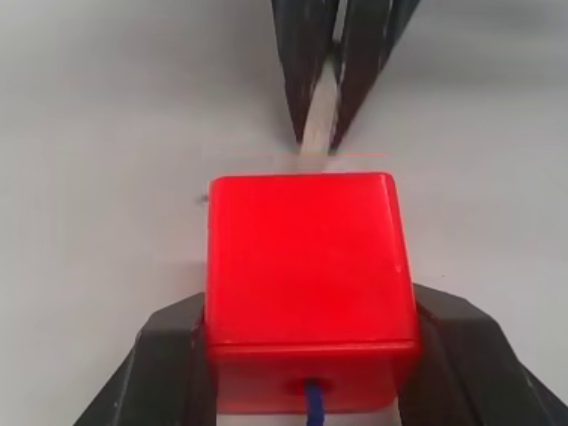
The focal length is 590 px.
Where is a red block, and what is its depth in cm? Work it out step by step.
Position in the image: (307, 271)
Opposite edges: (206, 292), (412, 292)
Apparent span = 412 − 206 = 206 px
Real span ≈ 2.8 cm
Depth = focal length × real span / apparent span = 590 × 2.8 / 206 = 8.0 cm
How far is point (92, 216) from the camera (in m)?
0.117
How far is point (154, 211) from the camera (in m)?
0.117
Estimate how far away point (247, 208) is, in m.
0.089
